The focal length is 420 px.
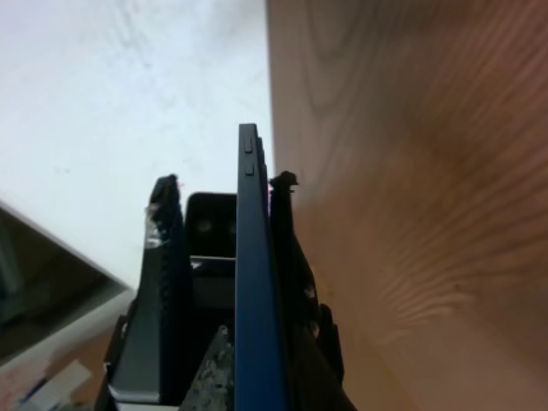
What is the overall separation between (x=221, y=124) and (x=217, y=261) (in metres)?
0.36

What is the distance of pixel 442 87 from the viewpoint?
0.28 m

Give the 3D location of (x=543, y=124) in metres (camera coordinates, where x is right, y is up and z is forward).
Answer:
(0.146, 0.044, 0.233)

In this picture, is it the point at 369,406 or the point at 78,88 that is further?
the point at 369,406

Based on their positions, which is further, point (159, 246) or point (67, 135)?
point (67, 135)

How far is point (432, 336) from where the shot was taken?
533 mm

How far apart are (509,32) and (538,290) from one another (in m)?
0.19

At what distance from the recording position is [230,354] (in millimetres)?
81

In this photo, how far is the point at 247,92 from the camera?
1.759 ft

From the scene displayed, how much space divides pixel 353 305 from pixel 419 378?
16.9 cm

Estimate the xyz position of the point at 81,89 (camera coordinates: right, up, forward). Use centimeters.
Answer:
(-18.5, 11.1, 38.6)

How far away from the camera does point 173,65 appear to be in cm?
43.0

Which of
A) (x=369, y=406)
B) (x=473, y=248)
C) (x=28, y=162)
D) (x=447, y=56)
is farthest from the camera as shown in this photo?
(x=369, y=406)

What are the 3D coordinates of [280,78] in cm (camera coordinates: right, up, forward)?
(0.7, 15.5, 50.9)

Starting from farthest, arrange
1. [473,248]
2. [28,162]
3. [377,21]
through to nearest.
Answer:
[28,162], [473,248], [377,21]

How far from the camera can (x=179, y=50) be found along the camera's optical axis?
1.380 ft

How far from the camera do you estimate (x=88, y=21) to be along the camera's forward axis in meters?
0.34

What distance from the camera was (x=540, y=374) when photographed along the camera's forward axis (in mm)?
367

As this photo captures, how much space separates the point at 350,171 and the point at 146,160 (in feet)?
0.84

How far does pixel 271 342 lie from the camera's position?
0.07m

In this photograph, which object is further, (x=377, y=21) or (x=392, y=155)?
(x=392, y=155)

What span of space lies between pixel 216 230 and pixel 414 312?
0.40m

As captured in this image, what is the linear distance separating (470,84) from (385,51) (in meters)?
0.08
